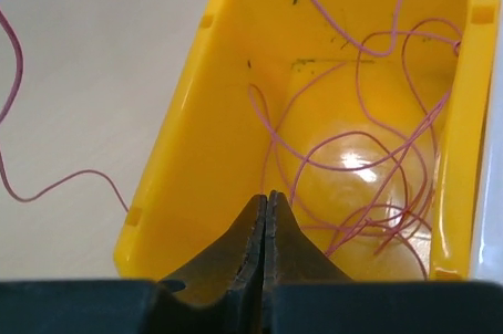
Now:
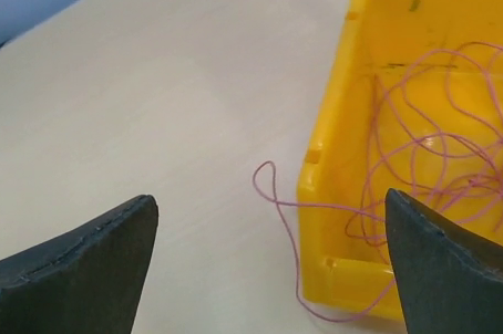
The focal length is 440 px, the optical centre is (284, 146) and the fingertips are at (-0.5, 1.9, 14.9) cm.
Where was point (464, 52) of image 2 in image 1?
[367, 46]
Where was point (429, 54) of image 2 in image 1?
[336, 48]
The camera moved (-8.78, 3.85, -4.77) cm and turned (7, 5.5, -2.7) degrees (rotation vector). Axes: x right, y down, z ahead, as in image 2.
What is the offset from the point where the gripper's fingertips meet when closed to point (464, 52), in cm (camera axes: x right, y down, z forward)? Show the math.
Same point in image 1: (367, 46)
Lens distortion: small
Without the rotation = (367, 46) rotated by (-7, -5.5, 2.7) degrees = (326, 105)
Parallax in x = 326 − 464 = -138 px
Pixels from centre = 326 − 284 = 42 px
Depth = (focal length × move right − pixels from centre × move ahead) ÷ parallax = (440 × (-8.78) − 42 × (-4.77)) ÷ (-138) = (-3863.2 − (-200.34)) ÷ (-138) = -3662.86 ÷ (-138) = 26.5 cm
Right of the camera = (x − centre x) × depth ÷ focal length = (464 − 284) × 26.5 ÷ 440 = 10.8 cm
Down from the camera = (y − centre y) × depth ÷ focal length = (52 − 146) × 26.5 ÷ 440 = -5.7 cm
Offset = (right, down, depth) − fingertips = (10.8, -5.7, 26.5) − (-0.5, 1.9, 14.9) = (11.3, -7.6, 11.6) cm
Between the fingers? no
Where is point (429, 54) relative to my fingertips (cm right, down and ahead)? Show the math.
Same point in image 1: (336, 48)
Lens distortion: small
Without the rotation = (336, 48) rotated by (-7, -5.5, 2.7) degrees = (296, 105)
Parallax in x = 296 − 429 = -133 px
Pixels from centre = 296 − 284 = 12 px
Depth = (focal length × move right − pixels from centre × move ahead) ÷ parallax = (440 × (-8.78) − 12 × (-4.77)) ÷ (-133) = (-3863.2 − (-57.24)) ÷ (-133) = -3805.96 ÷ (-133) = 28.6 cm
Right of the camera = (x − centre x) × depth ÷ focal length = (429 − 284) × 28.6 ÷ 440 = 9.4 cm
Down from the camera = (y − centre y) × depth ÷ focal length = (54 − 146) × 28.6 ÷ 440 = -6.0 cm
Offset = (right, down, depth) − fingertips = (9.4, -6.0, 28.6) − (-0.5, 1.9, 14.9) = (9.9, -7.9, 13.7) cm
Between the fingers? no
